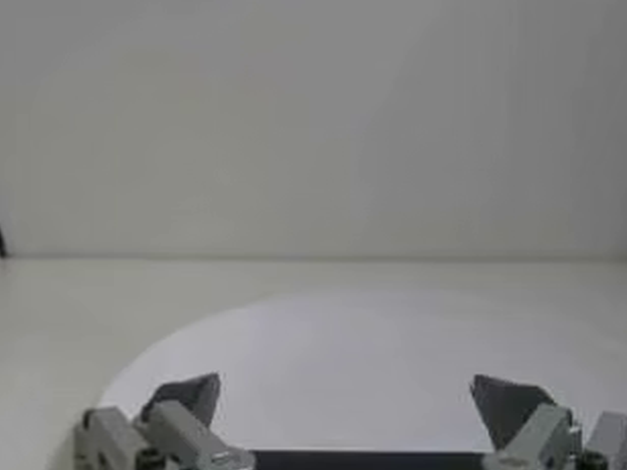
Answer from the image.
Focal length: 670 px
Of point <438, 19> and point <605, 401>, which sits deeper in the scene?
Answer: Point <438, 19> is more distant.
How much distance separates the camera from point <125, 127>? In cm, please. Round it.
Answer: Approximately 62 centimetres.
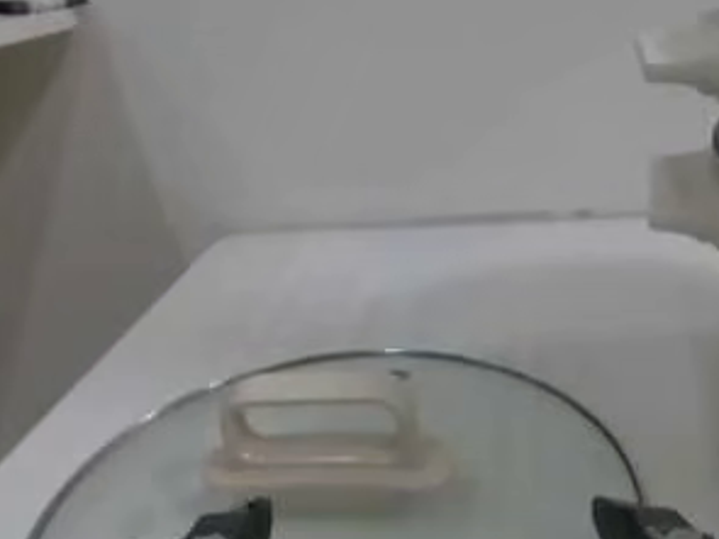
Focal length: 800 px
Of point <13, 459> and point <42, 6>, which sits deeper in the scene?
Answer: Point <42, 6> is more distant.
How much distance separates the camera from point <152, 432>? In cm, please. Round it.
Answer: Approximately 45 centimetres.
